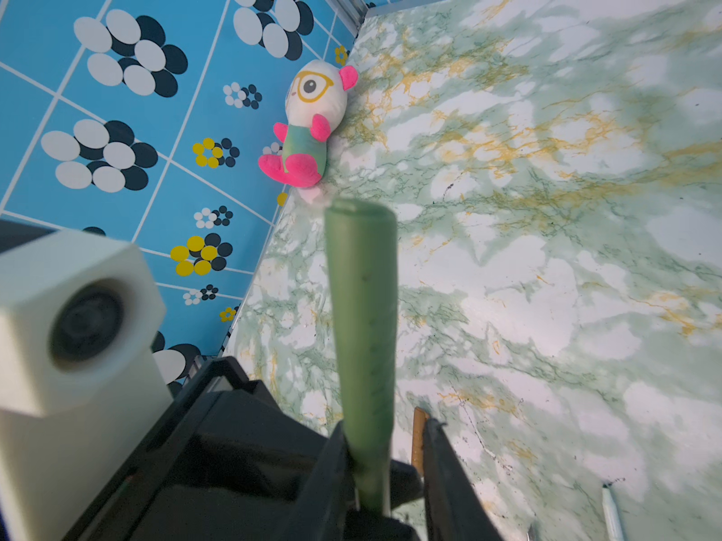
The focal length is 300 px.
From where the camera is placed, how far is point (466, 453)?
0.274 m

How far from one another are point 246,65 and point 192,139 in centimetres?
15.1

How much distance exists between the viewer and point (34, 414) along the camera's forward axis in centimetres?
7.1

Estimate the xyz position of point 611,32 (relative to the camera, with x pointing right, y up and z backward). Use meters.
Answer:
(0.242, 0.217, -0.266)

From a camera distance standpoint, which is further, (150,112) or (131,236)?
(131,236)

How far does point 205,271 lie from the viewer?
0.608m

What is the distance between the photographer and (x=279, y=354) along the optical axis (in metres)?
0.485

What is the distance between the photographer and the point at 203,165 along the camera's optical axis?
541mm

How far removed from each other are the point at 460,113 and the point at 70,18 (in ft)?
1.617

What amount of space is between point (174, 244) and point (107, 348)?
542 millimetres

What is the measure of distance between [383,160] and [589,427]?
1.198 ft

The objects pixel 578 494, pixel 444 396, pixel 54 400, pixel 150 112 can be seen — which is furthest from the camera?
pixel 150 112

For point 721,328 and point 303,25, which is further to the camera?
point 303,25

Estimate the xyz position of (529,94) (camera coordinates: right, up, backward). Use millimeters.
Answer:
(182, 178, -307)

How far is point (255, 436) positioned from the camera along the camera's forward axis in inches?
4.42

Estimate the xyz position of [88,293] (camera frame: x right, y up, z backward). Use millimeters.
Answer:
(-65, -5, -78)

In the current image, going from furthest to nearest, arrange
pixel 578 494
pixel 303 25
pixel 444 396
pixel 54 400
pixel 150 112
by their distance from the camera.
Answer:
pixel 303 25, pixel 150 112, pixel 444 396, pixel 578 494, pixel 54 400

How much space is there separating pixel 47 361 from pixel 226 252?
0.584m

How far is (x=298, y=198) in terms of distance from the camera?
551 millimetres

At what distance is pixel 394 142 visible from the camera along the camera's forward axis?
42.3cm

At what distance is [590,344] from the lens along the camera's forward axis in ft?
0.753

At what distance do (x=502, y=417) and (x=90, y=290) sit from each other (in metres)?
0.289

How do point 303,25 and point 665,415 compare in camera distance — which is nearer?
point 665,415
